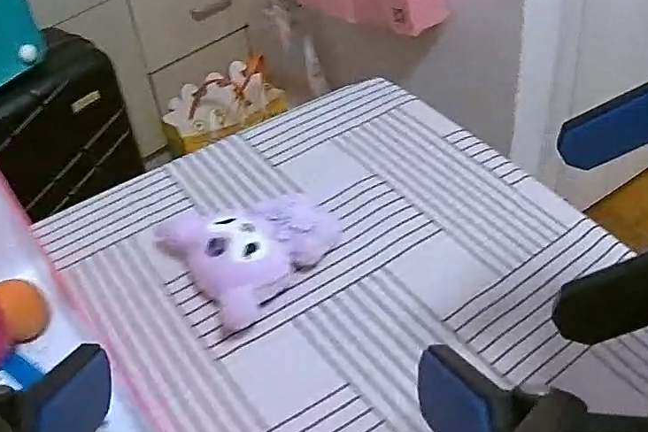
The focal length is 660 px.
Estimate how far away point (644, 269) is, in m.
0.123
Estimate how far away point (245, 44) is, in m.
1.411
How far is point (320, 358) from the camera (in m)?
0.375
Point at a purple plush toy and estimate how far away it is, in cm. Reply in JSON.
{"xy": [242, 260], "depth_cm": 39.5}
